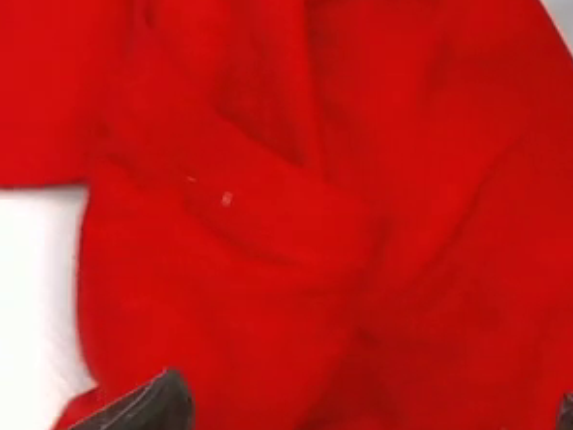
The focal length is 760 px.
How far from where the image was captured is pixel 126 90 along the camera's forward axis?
0.797 ft

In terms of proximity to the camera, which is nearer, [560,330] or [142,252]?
[142,252]

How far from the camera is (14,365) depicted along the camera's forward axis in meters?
0.235

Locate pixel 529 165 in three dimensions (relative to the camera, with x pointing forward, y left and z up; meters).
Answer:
(0.268, -0.087, 0.018)

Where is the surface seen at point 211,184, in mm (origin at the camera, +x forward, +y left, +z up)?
(225, 21, 8)

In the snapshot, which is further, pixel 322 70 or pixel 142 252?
pixel 322 70

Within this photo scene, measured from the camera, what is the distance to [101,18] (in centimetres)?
26.7

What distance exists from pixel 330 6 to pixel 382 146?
0.056 meters

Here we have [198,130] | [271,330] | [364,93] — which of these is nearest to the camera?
[271,330]

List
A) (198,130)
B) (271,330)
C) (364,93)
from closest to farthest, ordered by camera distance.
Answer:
(271,330) < (198,130) < (364,93)

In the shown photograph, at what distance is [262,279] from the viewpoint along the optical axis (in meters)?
0.213

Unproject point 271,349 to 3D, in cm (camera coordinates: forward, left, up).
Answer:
(20.7, 0.4, -3.7)

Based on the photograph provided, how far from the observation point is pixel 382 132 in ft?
0.860

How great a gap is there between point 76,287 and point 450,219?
120 millimetres

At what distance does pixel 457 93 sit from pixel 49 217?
14.5 centimetres

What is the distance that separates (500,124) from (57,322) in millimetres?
164

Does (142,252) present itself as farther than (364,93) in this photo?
No

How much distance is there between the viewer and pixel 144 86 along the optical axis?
241 mm

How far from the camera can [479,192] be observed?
262mm

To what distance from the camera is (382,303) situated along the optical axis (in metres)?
0.245

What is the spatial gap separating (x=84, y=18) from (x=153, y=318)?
111 mm

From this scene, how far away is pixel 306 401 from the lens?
0.681 feet

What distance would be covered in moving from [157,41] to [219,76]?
0.85 inches
